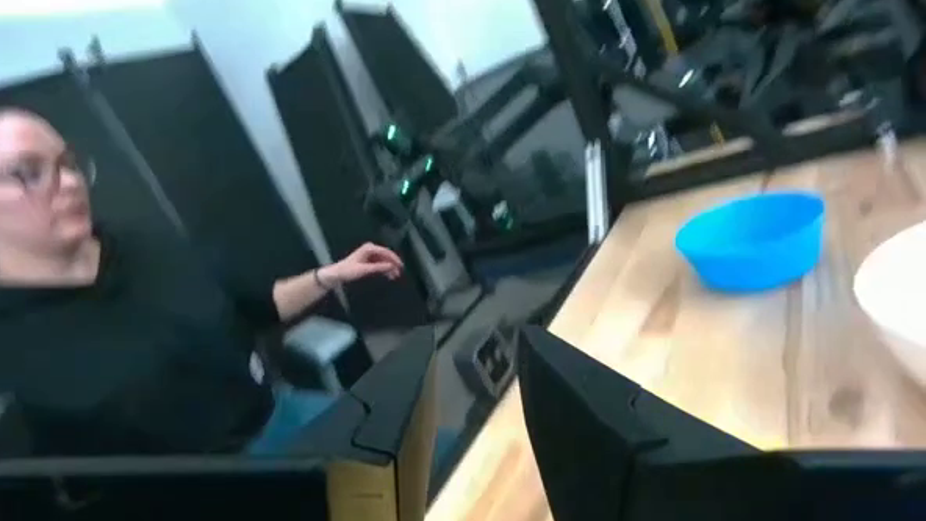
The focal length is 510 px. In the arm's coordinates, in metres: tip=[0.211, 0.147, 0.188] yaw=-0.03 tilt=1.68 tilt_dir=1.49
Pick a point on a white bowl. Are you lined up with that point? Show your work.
White bowl: at (889, 280)
Where the gripper would land, going straight down: below the image
Error right in the image ≈ 0.226 m
Error up in the image ≈ 0.196 m
Image right, in the arm's axes = (cos(yaw), sin(yaw)) = (cos(-0.03), sin(-0.03)) = (1.000, -0.030)
Image up, in the arm's axes = (-sin(yaw), cos(yaw)) = (0.030, 1.000)
Move = error right × image right + error up × image up = 0.226 × (1.000, -0.030) + 0.196 × (0.030, 1.000) = (0.232, 0.189) m
Target = tip + move = (0.211, 0.147) + (0.232, 0.189) = (0.443, 0.336) m
Distance to move = √(0.232² + 0.189²) = 0.299 m
Lined up (within 0.02 m)? 0.299 ≥ 0.02, so no
